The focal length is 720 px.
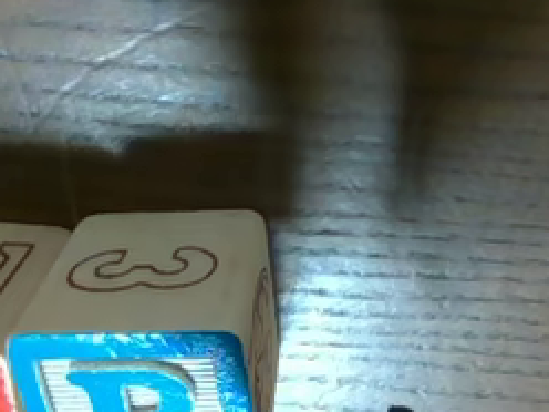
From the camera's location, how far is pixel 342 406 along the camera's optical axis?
0.13 m

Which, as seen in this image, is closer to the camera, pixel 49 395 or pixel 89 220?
pixel 49 395

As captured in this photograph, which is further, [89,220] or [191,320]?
[89,220]

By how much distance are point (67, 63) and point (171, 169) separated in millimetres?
21

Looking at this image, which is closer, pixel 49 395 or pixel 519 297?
pixel 49 395

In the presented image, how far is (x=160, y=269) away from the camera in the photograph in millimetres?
100

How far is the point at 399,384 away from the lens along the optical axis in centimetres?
12.7

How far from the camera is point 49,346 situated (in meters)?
0.09

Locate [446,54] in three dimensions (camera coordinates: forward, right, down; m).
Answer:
(0.099, 0.024, -0.021)

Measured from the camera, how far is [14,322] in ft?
0.31

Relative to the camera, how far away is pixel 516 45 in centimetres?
9.8

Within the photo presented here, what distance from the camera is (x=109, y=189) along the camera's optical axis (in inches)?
4.47

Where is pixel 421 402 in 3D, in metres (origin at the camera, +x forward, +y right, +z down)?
(0.129, 0.027, 0.036)

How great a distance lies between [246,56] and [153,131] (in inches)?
0.72

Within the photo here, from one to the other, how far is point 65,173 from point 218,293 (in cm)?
3.5

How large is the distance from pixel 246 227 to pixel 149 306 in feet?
0.08

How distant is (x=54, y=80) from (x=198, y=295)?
3.9cm

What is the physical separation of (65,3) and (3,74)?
0.01 meters

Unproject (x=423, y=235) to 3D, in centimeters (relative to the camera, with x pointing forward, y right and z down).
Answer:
(11.3, 2.4, 0.5)

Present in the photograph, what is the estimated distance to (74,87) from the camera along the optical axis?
0.11 meters

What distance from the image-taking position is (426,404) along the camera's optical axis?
0.13 m
